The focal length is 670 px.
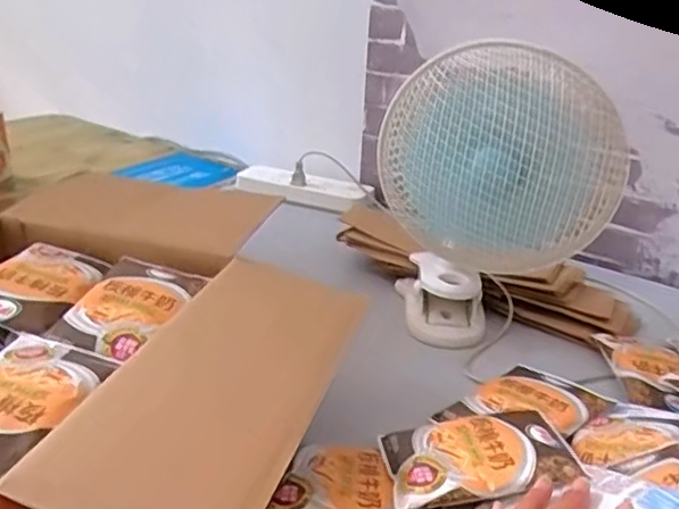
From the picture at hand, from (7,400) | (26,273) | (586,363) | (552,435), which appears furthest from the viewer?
(586,363)

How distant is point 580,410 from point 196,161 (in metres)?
0.86

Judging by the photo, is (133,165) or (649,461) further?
(133,165)

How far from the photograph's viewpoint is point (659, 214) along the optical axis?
2.750ft

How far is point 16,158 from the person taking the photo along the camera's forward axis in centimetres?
108.1

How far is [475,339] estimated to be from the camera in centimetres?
70.0

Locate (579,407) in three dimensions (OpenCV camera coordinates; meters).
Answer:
(0.200, 0.128, 0.558)

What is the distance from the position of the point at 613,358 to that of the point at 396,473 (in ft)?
0.94

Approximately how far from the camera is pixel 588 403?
573 mm

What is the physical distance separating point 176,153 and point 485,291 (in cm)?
72.2

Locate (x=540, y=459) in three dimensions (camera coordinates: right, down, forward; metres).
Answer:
(0.139, 0.142, 0.462)

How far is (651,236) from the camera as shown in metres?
0.85

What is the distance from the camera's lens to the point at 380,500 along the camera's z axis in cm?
46.3

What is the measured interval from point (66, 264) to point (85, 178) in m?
0.19

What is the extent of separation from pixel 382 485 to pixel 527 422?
12.5 centimetres

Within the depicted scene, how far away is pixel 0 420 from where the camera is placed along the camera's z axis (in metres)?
0.41

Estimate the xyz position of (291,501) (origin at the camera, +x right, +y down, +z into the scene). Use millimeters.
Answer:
(-33, 169, 457)

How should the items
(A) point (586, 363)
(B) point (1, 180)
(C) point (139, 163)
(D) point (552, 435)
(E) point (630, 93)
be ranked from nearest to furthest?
(D) point (552, 435)
(A) point (586, 363)
(E) point (630, 93)
(B) point (1, 180)
(C) point (139, 163)

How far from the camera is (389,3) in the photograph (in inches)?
36.62

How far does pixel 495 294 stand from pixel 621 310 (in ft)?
0.45

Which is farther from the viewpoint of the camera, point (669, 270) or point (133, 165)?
point (133, 165)

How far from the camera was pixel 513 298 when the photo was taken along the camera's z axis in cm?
73.8

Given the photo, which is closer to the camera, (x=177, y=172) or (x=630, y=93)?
(x=630, y=93)
